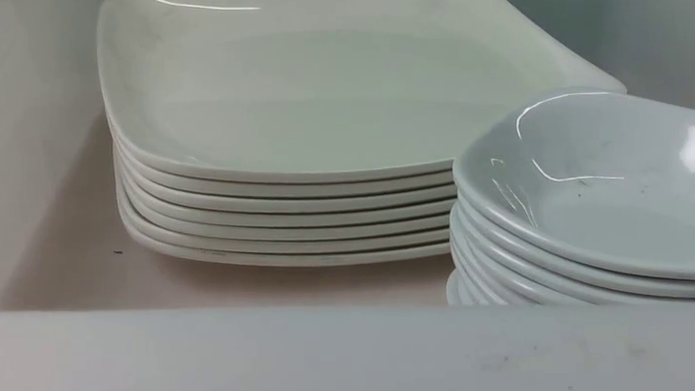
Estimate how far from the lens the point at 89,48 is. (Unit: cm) 51.6 cm
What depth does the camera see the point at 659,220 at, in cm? 32.6 cm
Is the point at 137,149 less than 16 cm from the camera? nope
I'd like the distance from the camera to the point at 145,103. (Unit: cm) 44.1 cm
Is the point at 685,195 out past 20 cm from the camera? yep
